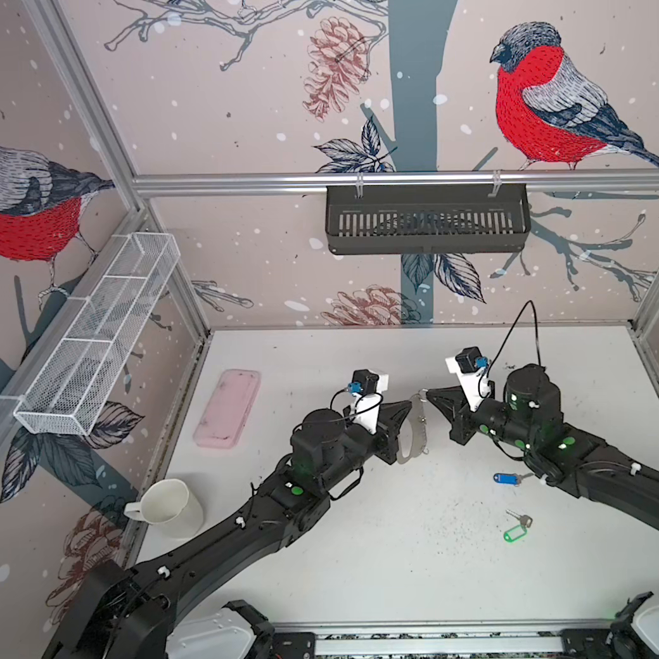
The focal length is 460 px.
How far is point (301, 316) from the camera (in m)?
1.281
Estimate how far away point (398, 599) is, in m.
0.812
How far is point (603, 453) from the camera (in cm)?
59.0
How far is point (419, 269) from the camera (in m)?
1.175
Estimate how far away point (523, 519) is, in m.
0.903
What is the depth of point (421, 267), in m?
1.167
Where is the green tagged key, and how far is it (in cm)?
(515, 533), 88.3 cm
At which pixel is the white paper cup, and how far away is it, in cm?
(166, 499), 82.8 cm
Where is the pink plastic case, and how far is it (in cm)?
(222, 424), 103.0 cm
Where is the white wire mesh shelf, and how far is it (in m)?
(119, 297), 0.879 m
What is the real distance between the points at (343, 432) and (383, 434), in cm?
8.5
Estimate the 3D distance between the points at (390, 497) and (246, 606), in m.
0.337
